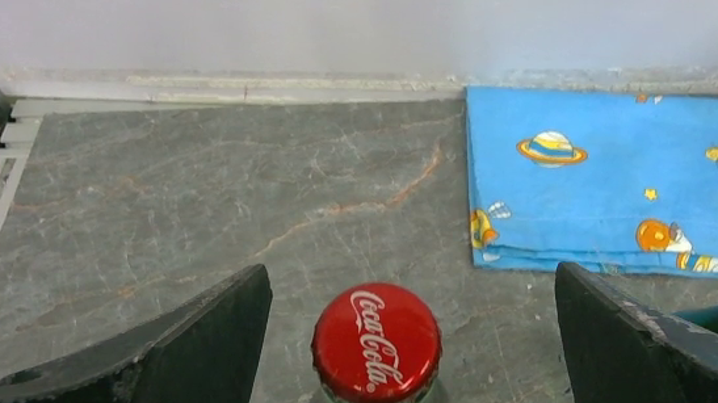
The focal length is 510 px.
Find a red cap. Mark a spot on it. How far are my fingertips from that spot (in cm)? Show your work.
Where the fingertips would meet: pixel (410, 275), depth ≈ 14.9 cm
Red cap: pixel (377, 334), depth ≈ 10.5 cm
Forward = object depth - fingertip depth = 10.5 - 14.9 = -4.4 cm
Right of the fingertips ≈ -0.6 cm
Down from the fingertips ≈ 0.6 cm
Total distance = √(forward² + right² + down²) = √((-4.4)² + (-0.6)² + 0.6²) = 4.5 cm
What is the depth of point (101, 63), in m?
0.447
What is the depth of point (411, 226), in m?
0.404
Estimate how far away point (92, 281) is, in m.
0.365
